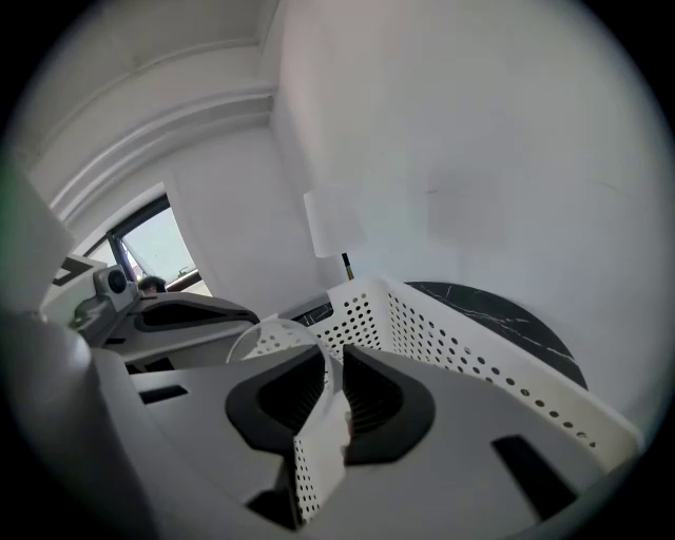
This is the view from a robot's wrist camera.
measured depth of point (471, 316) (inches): 13
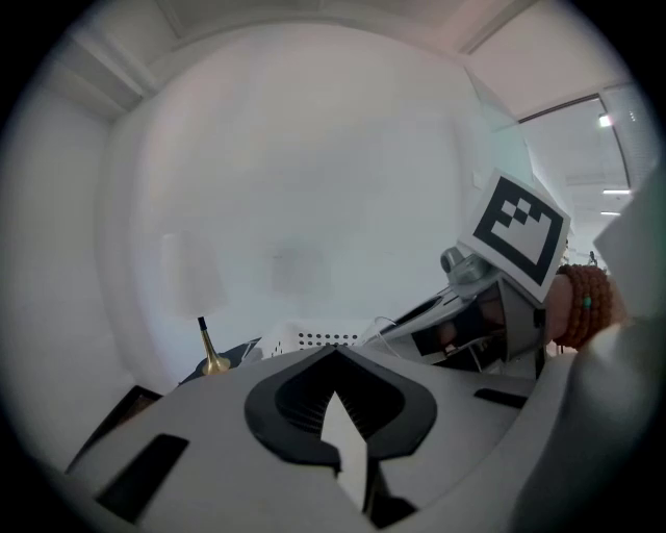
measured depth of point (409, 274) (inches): 26
